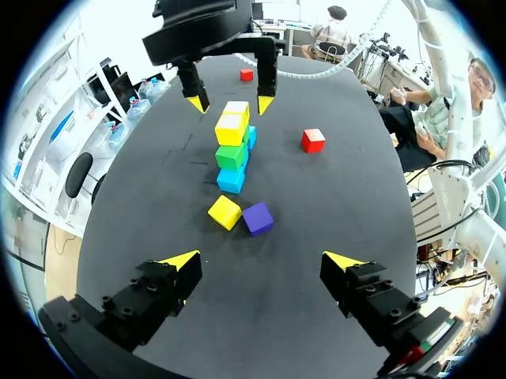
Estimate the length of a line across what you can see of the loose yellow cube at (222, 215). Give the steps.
True span ≈ 3.3 cm
Endpoints: (217, 223), (233, 202)
Span in pixels = √((233 - 217)² + (223 - 202)²) = 26 px
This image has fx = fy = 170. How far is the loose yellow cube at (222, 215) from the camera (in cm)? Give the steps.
Distance = focal length · true span / span in pixels = 170 · 3.3 / 26 = 21.6 cm
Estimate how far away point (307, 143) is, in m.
0.269
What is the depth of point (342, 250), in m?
0.204
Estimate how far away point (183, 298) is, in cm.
7.1
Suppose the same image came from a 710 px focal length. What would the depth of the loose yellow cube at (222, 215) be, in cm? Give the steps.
Distance = focal length · true span / span in pixels = 710 · 3.3 / 26 = 90.1 cm
